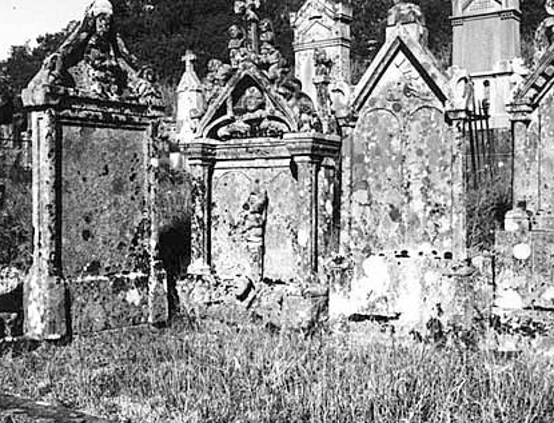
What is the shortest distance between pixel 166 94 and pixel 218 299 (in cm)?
1878

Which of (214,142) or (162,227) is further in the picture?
(162,227)

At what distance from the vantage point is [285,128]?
826 centimetres

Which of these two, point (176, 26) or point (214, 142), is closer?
point (214, 142)

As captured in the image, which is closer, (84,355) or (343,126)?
(84,355)

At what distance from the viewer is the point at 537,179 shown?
714 centimetres

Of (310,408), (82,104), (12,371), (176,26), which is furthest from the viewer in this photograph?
(176,26)

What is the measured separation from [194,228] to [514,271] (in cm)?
332

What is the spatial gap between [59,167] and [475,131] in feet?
27.9

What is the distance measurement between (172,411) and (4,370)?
5.13 feet

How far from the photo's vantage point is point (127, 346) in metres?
6.28

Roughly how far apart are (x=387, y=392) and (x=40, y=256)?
10.8 ft

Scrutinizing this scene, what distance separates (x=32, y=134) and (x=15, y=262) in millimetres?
4254

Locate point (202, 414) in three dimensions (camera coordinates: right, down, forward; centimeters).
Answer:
(-39, 107, 427)

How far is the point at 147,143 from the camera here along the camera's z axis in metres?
7.34

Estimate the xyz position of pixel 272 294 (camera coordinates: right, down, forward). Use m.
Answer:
(-0.04, 0.81, 8.04)

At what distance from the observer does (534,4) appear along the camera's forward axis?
41.0 meters

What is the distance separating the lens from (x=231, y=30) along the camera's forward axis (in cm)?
899

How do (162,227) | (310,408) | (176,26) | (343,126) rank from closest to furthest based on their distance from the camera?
(310,408) → (343,126) → (162,227) → (176,26)

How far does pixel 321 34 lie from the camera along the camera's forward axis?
58.7 ft

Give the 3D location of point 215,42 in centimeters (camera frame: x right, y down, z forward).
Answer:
(-308, -846, 4159)

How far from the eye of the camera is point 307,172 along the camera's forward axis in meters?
7.94

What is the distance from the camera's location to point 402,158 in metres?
7.81
